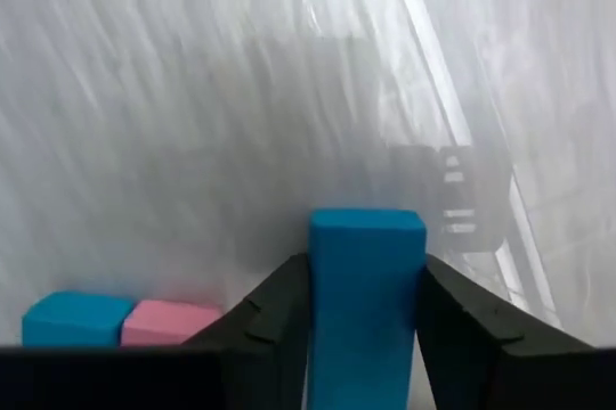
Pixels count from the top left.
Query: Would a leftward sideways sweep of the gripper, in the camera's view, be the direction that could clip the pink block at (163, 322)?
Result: yes
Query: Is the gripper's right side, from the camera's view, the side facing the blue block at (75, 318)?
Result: no
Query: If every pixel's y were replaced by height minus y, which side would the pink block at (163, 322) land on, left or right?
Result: left
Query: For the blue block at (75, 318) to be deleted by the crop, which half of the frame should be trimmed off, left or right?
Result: left
